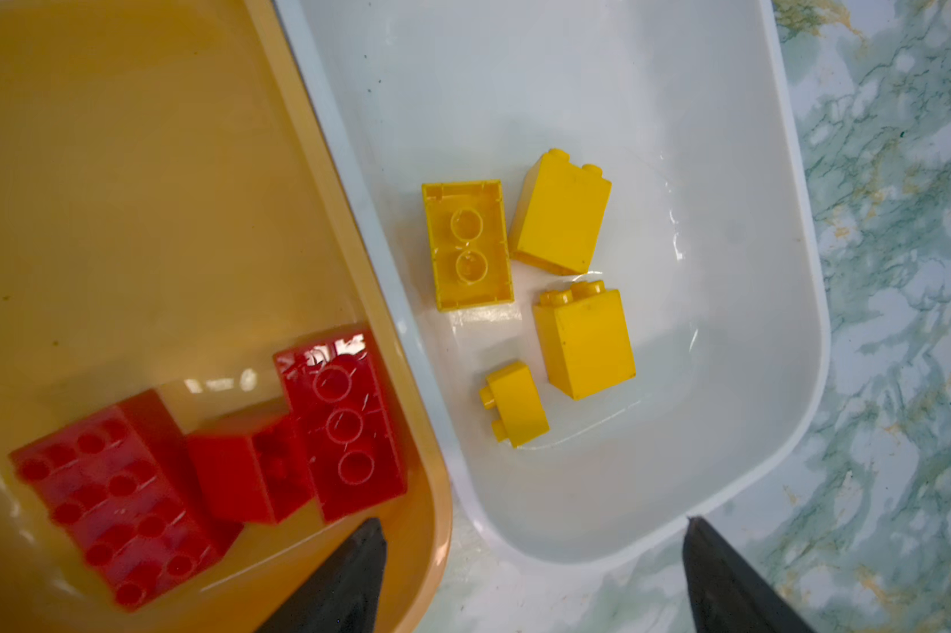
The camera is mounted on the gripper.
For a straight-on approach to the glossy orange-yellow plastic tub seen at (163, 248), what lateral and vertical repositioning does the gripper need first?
Left: 5.4 in and up: 1.8 in
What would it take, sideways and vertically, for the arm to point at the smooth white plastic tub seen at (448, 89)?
Left: 1.3 in and up: 3.8 in
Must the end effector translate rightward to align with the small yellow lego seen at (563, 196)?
Yep
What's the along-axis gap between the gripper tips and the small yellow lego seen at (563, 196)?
3.8 in
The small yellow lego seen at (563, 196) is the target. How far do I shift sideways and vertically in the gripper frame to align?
Right: 0.6 in and up: 2.4 in
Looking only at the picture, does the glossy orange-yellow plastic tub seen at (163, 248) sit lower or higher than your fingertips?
Higher
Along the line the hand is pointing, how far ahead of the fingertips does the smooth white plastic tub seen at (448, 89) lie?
5.2 in
